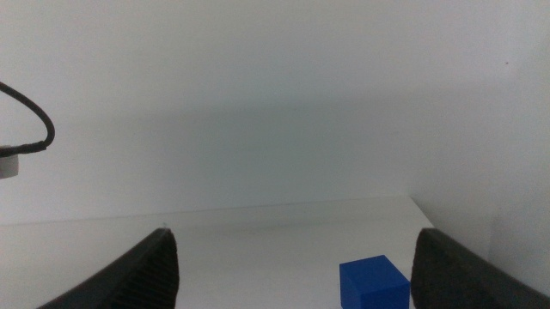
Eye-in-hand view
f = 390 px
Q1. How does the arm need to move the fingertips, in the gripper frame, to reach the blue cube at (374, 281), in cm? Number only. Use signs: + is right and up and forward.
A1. (8.0, -15.4, 18.3)

